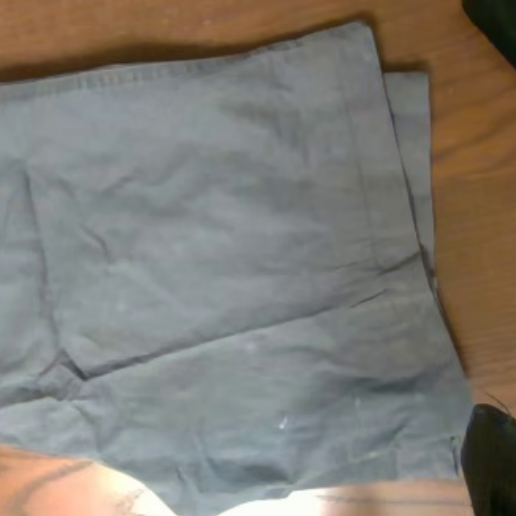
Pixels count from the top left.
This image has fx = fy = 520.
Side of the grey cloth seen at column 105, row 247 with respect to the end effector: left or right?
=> left
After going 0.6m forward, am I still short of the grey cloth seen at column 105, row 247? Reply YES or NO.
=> NO
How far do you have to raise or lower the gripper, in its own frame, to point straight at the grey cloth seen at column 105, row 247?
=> down by 0.087m
